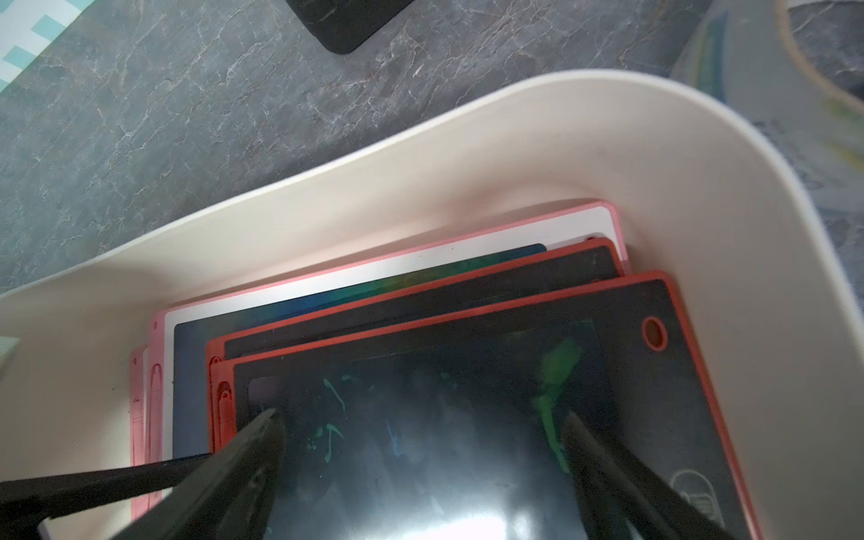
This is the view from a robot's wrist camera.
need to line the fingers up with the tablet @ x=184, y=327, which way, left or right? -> The tablet @ x=184, y=327? left.
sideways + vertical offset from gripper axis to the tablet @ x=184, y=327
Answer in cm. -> Move the gripper 16.2 centimeters to the left and 3.8 centimeters down.
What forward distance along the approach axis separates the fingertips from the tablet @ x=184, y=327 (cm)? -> Still 9.9 centimeters.
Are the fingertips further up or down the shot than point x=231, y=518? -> In the shot, the fingertips appear further up.
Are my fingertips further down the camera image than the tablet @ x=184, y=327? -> Yes.
